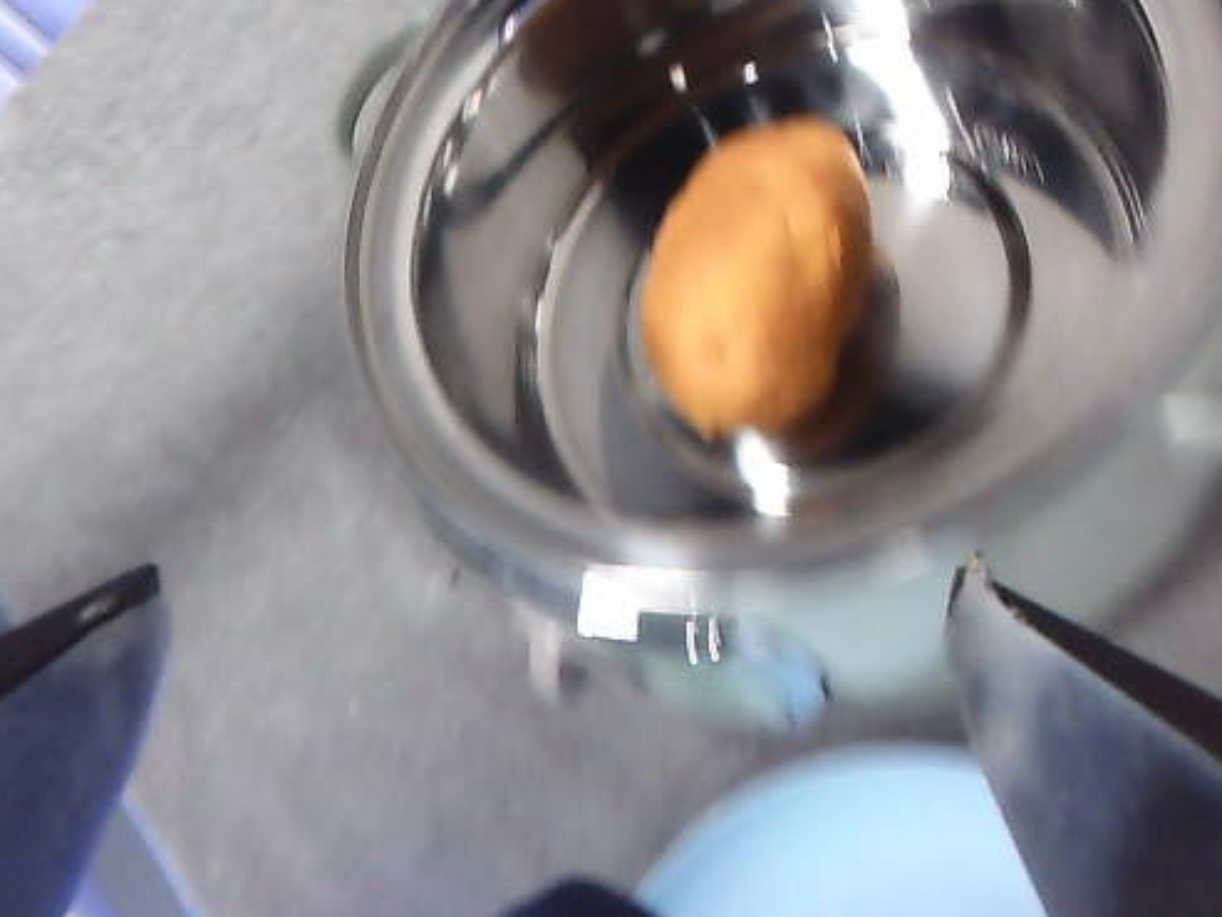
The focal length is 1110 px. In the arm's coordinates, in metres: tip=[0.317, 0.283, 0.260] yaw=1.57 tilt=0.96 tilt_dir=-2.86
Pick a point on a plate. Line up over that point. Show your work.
Plate: pixel (866, 881)
Where the gripper would land: (855, 862)
Error right in the image ≈ 0.002 m
Error up in the image ≈ -0.005 m
Image right, in the arm's axes = (cos(yaw), sin(yaw)) = (cos(1.57), sin(1.57)) = (0.001, 1.000)
Image up, in the arm's axes = (-sin(yaw), cos(yaw)) = (-1.000, 0.001)
Move = error right × image right + error up × image up = 0.002 × (0.001, 1.000) + (-0.005) × (-1.000, 0.001) = (0.005, 0.002) m
Target = tip + move = (0.317, 0.283) + (0.005, 0.002) = (0.322, 0.285) m
Distance to move = √(0.005² + 0.002²) = 0.005 m
Lined up before the move (within 0.02 m)? 0.005 < 0.02, so yes
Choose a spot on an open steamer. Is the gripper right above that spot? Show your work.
Open steamer: pixel (496, 509)
Where the gripper would land: (855, 862)
Error right in the image ≈ -0.060 m
Error up in the image ≈ 0.066 m
Image right, in the arm's axes = (cos(yaw), sin(yaw)) = (cos(1.57), sin(1.57)) = (0.001, 1.000)
Image up, in the arm's axes = (-sin(yaw), cos(yaw)) = (-1.000, 0.001)
Move = error right × image right + error up × image up = -0.060 × (0.001, 1.000) + 0.066 × (-1.000, 0.001) = (-0.066, -0.060) m
Target = tip + move = (0.317, 0.283) + (-0.066, -0.060) = (0.251, 0.223) m
Distance to move = √((-0.066)² + (-0.060)²) = 0.089 m
Lined up (within 0.02 m)? 0.089 ≥ 0.02, so no
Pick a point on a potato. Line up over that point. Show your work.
Potato: pixel (754, 276)
Where the gripper would land: (855, 862)
Error right in the image ≈ 0.005 m, after correcting for the viewing angle (in raw pixels, the point is left of the landing spot)
Error up in the image ≈ 0.134 m
Image right, in the arm's axes = (cos(yaw), sin(yaw)) = (cos(1.57), sin(1.57)) = (0.001, 1.000)
Image up, in the arm's axes = (-sin(yaw), cos(yaw)) = (-1.000, 0.001)
Move = error right × image right + error up × image up = 0.005 × (0.001, 1.000) + 0.134 × (-1.000, 0.001) = (-0.134, 0.005) m
Target = tip + move = (0.317, 0.283) + (-0.134, 0.005) = (0.183, 0.288) m
Distance to move = √((-0.134)² + 0.005²) = 0.134 m
Lined up before the move (within 0.02 m)? 0.134 ≥ 0.02, so no
